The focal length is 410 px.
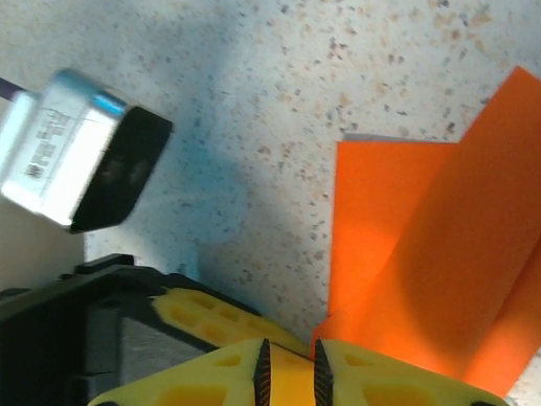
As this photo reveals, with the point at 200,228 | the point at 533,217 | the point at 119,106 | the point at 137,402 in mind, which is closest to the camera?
the point at 137,402

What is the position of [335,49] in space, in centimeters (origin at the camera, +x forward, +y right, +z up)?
(13.5, 2.2, 5.1)

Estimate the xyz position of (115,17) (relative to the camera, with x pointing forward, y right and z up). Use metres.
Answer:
(0.234, -0.087, 0.105)

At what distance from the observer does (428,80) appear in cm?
11.4

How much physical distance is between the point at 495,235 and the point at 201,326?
0.090m

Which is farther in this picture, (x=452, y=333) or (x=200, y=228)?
(x=200, y=228)

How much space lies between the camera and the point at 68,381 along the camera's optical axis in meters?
0.122

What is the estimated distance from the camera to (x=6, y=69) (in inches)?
14.55

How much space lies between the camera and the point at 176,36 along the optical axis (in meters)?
0.195

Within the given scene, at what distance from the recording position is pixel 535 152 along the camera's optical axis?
95mm

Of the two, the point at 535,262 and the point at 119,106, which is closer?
the point at 535,262

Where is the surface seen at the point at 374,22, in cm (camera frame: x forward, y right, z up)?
(12.5, 3.2, 5.6)

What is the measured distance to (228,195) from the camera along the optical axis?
0.174 m

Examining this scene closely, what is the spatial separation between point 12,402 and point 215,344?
0.052 m

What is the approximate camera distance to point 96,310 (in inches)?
4.75

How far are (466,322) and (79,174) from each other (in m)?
0.115

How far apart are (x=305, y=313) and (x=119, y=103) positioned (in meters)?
0.093

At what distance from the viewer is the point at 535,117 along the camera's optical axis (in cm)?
9.5

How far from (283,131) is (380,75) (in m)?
0.042

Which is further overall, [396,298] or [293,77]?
[293,77]

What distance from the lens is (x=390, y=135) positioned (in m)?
0.123

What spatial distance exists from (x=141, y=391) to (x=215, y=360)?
0.051 feet

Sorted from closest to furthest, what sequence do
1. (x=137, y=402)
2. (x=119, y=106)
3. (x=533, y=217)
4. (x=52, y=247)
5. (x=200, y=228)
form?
(x=137, y=402)
(x=533, y=217)
(x=119, y=106)
(x=52, y=247)
(x=200, y=228)
